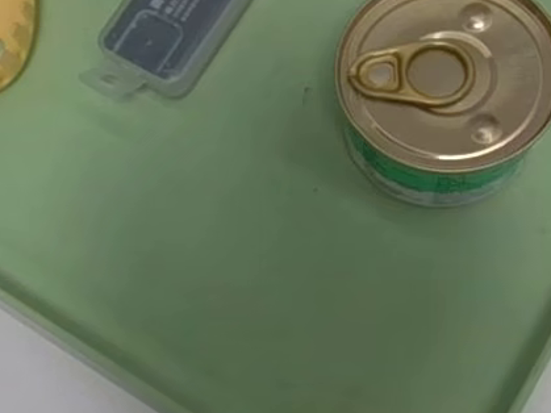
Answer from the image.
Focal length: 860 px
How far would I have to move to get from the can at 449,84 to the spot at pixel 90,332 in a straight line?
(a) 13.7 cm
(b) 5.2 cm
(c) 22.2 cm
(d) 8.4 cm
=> (a)
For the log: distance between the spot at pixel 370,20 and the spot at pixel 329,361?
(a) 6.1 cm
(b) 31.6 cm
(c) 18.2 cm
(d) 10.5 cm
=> (d)
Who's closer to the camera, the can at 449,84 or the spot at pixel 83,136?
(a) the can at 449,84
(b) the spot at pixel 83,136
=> (a)
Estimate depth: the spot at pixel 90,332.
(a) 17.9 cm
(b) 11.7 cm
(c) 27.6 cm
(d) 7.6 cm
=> (c)
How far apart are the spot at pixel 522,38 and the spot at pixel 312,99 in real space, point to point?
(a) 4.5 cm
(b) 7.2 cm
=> (b)
